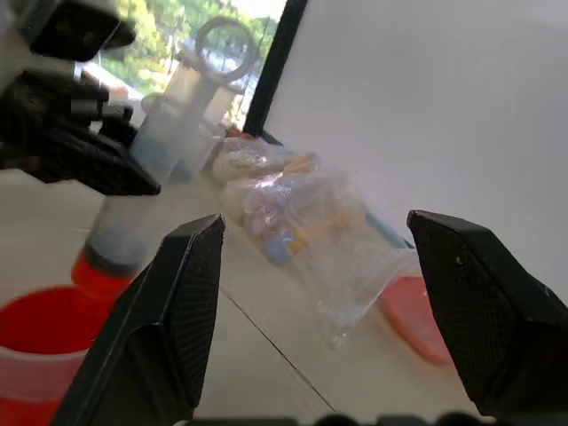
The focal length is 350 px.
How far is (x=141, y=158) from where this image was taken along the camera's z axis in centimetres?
19.9

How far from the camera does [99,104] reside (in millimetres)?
208

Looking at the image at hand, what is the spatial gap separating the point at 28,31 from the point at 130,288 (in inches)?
7.34

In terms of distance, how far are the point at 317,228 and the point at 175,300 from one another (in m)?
0.47

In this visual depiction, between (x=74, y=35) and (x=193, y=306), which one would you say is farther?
(x=74, y=35)

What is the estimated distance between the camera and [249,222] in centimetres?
49.8

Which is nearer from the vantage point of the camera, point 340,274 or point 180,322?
point 180,322

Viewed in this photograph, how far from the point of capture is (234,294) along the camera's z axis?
414mm

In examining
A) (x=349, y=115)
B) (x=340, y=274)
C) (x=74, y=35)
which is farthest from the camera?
(x=349, y=115)

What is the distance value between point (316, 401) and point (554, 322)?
1.017ft

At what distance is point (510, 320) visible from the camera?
6.0 centimetres

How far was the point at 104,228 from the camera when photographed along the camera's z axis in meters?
0.21

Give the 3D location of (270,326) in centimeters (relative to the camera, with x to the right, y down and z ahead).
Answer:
(-1.0, 12.5, 38.7)

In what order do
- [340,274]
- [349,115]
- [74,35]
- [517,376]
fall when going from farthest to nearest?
1. [349,115]
2. [340,274]
3. [74,35]
4. [517,376]

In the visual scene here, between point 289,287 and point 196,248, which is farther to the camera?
point 289,287

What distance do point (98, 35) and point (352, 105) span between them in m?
0.63

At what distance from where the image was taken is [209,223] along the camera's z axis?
9.2 centimetres

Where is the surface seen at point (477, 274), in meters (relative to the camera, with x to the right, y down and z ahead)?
(0.039, 0.012, 0.069)

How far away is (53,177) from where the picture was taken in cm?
19.7

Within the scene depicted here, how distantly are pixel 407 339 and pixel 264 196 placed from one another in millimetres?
273

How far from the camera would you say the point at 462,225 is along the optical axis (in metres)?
0.08

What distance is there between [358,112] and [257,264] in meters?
0.44

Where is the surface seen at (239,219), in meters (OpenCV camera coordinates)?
(-0.059, 0.010, 0.517)
